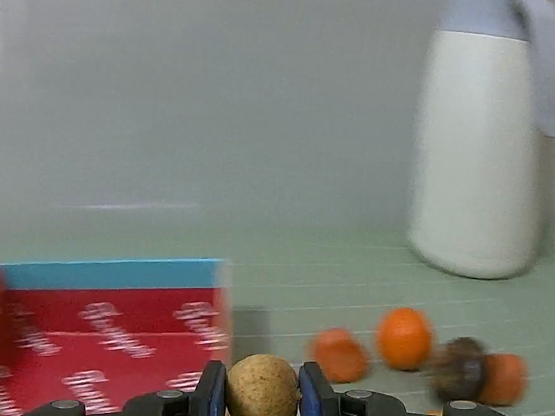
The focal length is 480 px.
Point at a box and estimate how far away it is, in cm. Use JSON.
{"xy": [102, 335], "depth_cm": 32.2}
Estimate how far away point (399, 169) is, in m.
0.484
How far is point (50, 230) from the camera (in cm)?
51.6
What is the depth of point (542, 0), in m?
0.271
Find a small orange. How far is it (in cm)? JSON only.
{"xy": [343, 360], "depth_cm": 27.7}
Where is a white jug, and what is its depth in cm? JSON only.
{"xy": [495, 62], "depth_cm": 31.5}
